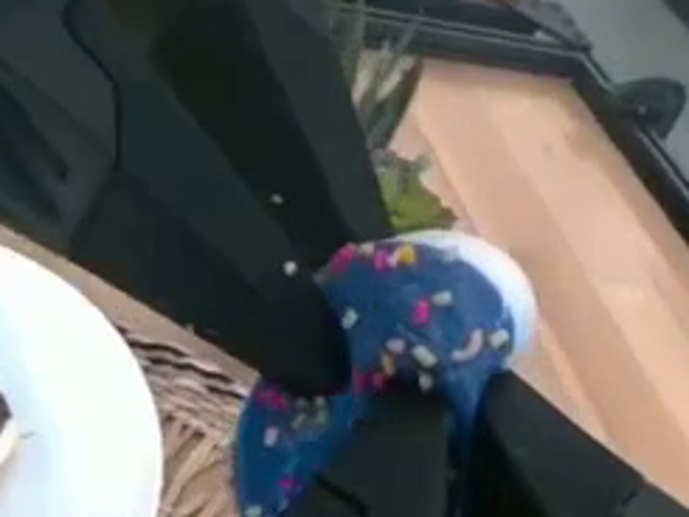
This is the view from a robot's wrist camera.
the point at <184, 276> depth ... 11.3 cm.
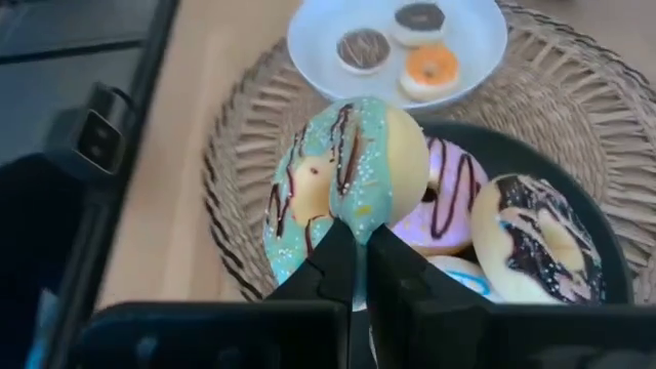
the pink donut at <450, 200> depth ... 20.7 cm.
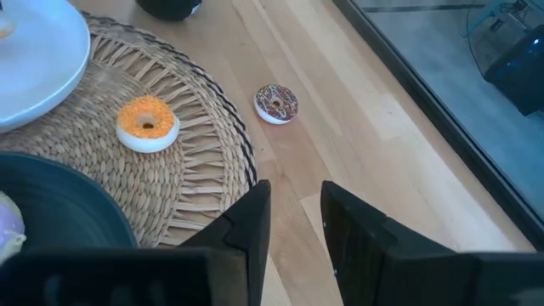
the point at <355, 64> depth ... 40.2 cm.
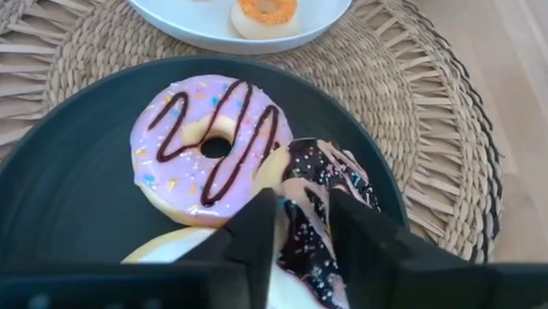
the dark-iced donut at <319, 211> depth ... 10.7 cm.
